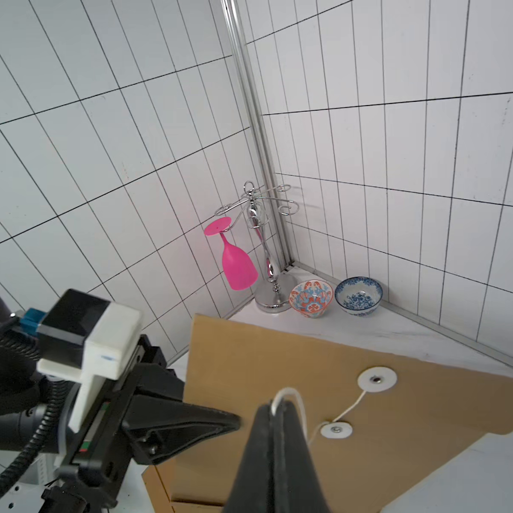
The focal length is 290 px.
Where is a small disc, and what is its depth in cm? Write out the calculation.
Pixel: (378, 378)
Edge pixels: (358, 379), (396, 379)
Span in pixels = 396 − 358 = 38 px
Physical span ≈ 2.4 cm
Depth = focal length × physical span / span in pixels = 290 × 2.4 / 38 = 18.3 cm
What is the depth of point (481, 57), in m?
0.40
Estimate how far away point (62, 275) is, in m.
0.62
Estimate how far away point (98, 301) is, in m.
0.17
